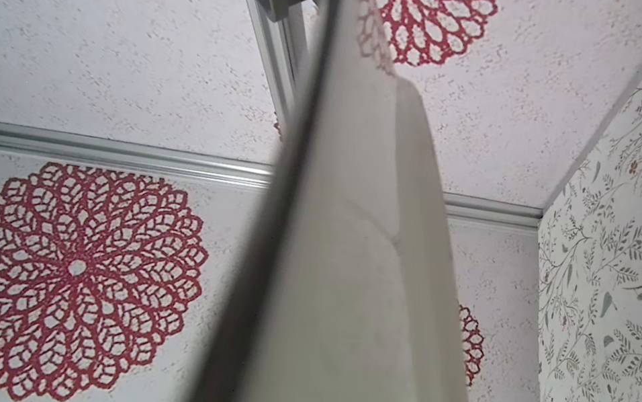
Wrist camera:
> Depth to the spot at pixel (475, 18), please.
[A] 29.4 centimeters
[B] 50.3 centimeters
B
> Which sits further from the lens, the spot at pixel (101, 242) or the spot at pixel (505, 306)?
[A] the spot at pixel (505, 306)
[B] the spot at pixel (101, 242)
B
> is the spot at pixel (624, 101) more distant from the lens than the spot at pixel (141, 212)
[A] Yes
[B] No
B
> Distance from camera to the spot at pixel (528, 252): does it exceed 200 centimeters?
[A] No
[B] Yes
A
> what is distance of the spot at pixel (558, 275) to the camera
[A] 58.6 centimeters
[B] 231.0 centimeters
[C] 116.4 centimeters
[D] 29.5 centimeters
A
